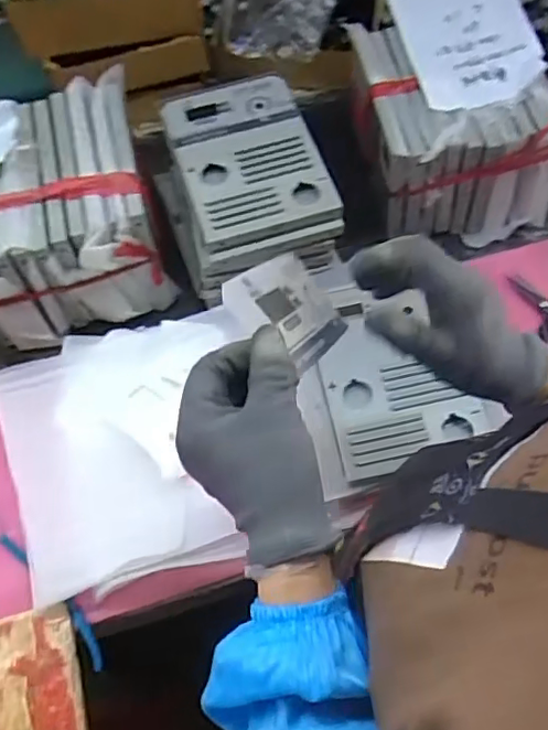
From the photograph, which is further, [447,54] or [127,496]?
[447,54]

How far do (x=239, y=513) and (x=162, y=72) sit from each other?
74.1 centimetres

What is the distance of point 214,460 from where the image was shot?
363 millimetres

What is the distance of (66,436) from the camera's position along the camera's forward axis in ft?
2.209

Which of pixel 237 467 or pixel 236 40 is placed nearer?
pixel 237 467

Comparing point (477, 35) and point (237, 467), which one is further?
point (477, 35)

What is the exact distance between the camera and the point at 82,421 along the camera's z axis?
68.3 cm

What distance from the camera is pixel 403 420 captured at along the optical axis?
2.162ft

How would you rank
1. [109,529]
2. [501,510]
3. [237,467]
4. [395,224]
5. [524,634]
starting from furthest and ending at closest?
[395,224], [109,529], [237,467], [501,510], [524,634]

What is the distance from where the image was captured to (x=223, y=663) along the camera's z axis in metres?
0.335

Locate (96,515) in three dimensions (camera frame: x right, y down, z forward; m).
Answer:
(-0.176, 0.149, 0.639)

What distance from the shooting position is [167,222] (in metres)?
0.808

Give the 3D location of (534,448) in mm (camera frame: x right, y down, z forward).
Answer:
(115, 37, 288)

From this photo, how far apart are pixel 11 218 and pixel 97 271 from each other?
0.101m

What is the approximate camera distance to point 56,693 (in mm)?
593

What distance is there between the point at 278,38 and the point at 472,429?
0.625 meters

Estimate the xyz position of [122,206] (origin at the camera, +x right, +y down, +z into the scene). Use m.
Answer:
(-0.160, -0.167, 0.683)

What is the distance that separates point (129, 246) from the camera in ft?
2.325

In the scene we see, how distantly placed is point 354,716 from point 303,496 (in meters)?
0.116

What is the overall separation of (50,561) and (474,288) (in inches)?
18.24

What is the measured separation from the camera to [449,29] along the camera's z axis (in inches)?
30.98

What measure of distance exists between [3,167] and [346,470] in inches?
18.81

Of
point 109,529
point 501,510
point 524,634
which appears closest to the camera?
point 524,634
